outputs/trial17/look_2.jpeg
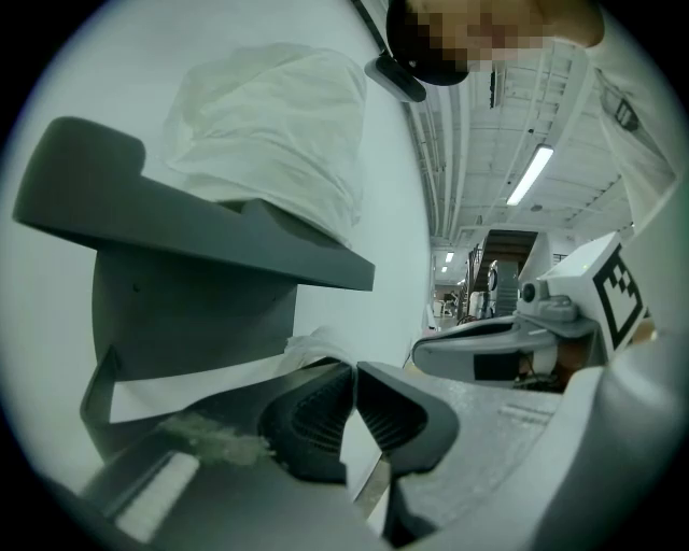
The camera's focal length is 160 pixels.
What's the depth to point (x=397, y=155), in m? Around 0.627 m.
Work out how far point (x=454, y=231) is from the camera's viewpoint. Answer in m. Around 3.391 m.
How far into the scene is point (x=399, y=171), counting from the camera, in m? Around 0.649 m.
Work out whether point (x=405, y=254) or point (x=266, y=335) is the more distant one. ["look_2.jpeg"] Point (x=405, y=254).
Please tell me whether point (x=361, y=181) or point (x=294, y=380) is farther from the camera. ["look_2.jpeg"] Point (x=361, y=181).
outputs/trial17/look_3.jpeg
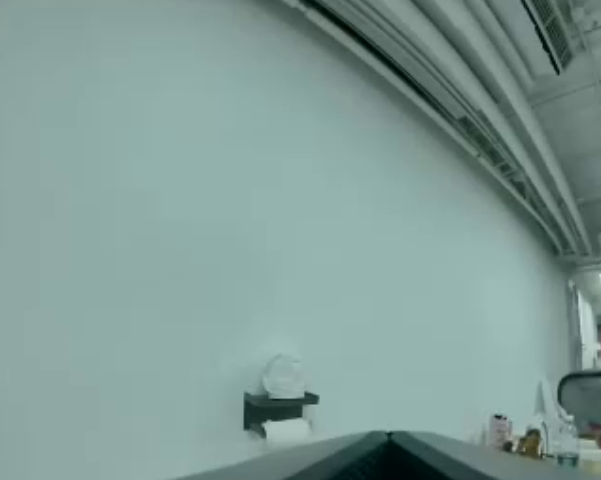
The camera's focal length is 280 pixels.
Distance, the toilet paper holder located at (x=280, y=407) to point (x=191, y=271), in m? Around 0.386 m.
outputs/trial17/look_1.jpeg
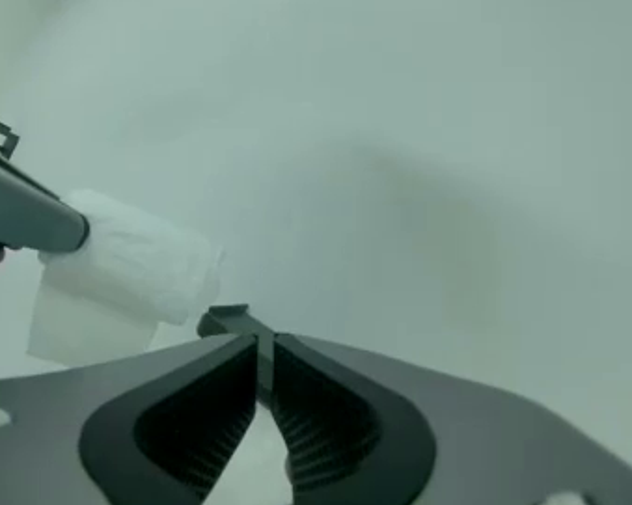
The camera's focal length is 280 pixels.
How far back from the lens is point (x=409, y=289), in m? Around 0.276 m.
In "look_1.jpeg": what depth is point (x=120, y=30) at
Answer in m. Around 0.474 m.
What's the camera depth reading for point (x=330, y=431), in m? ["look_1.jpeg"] Around 0.081 m.
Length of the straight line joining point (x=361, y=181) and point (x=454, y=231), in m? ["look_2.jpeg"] Around 4.111 m.
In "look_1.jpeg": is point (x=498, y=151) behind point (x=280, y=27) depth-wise No.
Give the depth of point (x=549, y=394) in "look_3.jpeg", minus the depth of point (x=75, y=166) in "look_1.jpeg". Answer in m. 1.201 m.
